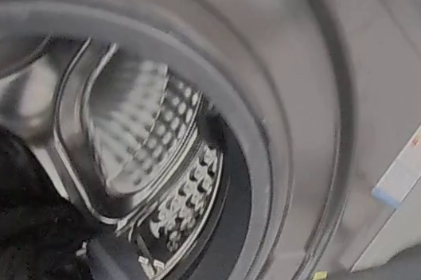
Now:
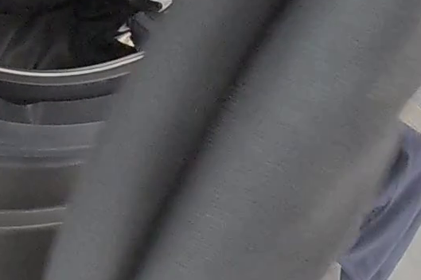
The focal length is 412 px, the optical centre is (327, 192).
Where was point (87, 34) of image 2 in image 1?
[45, 264]
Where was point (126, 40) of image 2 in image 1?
[81, 263]
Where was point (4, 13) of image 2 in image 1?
out of view
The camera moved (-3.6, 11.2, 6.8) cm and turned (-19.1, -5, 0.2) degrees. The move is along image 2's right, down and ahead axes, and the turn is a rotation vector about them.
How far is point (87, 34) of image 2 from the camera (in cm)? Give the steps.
In image 1: (45, 264)
Lens distortion: too large to triangulate
Estimated depth ~ 40.5 cm
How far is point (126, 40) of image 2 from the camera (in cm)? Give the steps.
In image 1: (81, 263)
Lens distortion: too large to triangulate
Estimated depth ~ 46.7 cm
